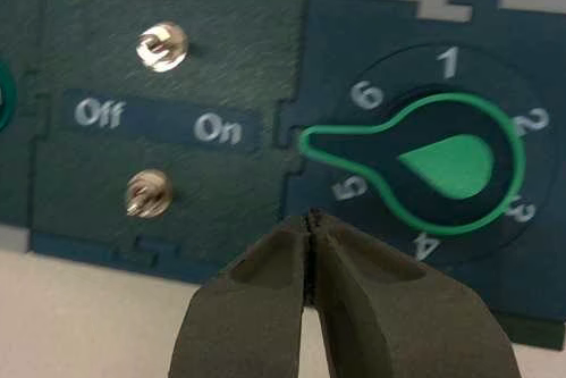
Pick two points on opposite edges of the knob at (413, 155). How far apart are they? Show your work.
Physical size ≈ 3.8 cm
Edge pixels: (402, 109), (434, 234)
Size in the image = √((434 − 402)² + (234 − 109)²) = 129 px
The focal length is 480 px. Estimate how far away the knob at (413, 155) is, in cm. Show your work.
Depth = focal length × physical size ÷ size in the image = 480 × 3.8 ÷ 129 = 14.1 cm
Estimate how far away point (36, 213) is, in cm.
18.8
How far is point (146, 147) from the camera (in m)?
0.177
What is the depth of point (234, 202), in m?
0.173
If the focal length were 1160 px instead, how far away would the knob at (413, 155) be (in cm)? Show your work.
Depth = focal length × physical size ÷ size in the image = 1160 × 3.8 ÷ 129 = 34.2 cm
